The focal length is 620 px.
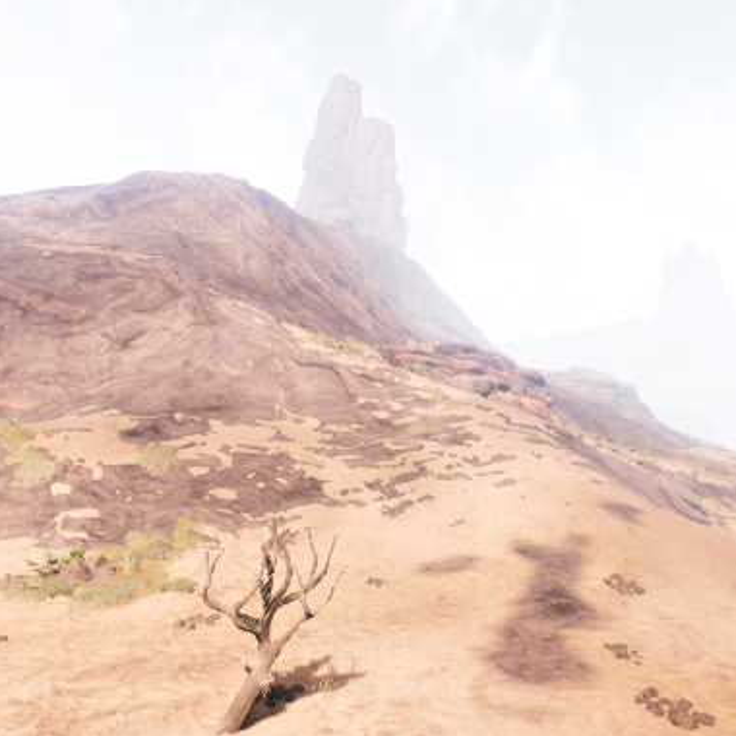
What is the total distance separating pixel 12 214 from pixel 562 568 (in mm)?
38188

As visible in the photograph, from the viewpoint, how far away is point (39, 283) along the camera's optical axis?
25268mm

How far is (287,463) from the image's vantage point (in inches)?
706

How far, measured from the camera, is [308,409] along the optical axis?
73.0 feet

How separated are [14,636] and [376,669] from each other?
4916mm

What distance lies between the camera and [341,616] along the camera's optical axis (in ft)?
34.6

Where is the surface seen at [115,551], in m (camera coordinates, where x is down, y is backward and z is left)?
(3.65, -14.08, 5.14)

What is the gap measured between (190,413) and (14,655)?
1272 cm

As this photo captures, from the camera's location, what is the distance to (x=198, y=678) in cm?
818

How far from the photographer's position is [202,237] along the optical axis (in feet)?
131

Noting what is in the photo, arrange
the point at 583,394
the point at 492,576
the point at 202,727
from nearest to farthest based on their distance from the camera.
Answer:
1. the point at 202,727
2. the point at 492,576
3. the point at 583,394

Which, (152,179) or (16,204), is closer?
(16,204)

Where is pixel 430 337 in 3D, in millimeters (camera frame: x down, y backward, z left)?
(-3525, -67664, -7054)

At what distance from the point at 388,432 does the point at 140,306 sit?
476 inches

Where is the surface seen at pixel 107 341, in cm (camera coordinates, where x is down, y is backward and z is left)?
(-116, -2469, 978)

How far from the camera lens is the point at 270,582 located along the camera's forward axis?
716cm

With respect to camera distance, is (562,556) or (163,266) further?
(163,266)

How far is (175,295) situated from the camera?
26.8m

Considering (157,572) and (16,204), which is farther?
(16,204)

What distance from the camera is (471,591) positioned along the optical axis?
1140 cm

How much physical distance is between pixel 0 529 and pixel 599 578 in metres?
12.2

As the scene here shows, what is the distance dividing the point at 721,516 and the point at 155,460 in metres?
28.2

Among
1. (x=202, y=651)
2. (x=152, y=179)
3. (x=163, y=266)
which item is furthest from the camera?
(x=152, y=179)
